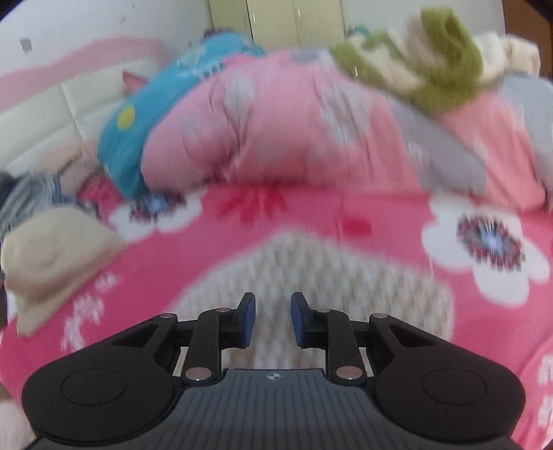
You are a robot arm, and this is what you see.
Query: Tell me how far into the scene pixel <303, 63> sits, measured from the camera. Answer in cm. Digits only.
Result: 42.5
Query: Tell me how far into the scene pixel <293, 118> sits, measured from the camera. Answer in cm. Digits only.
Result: 37.5
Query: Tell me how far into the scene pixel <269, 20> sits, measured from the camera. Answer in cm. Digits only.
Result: 143.0
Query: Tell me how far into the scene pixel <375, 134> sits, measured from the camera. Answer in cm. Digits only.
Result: 36.0
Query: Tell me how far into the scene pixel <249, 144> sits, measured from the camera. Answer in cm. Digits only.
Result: 41.2
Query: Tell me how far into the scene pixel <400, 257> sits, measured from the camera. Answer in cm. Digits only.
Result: 30.8
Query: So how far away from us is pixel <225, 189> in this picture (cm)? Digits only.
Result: 47.8
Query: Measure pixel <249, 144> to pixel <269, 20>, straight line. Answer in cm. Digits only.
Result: 178.1
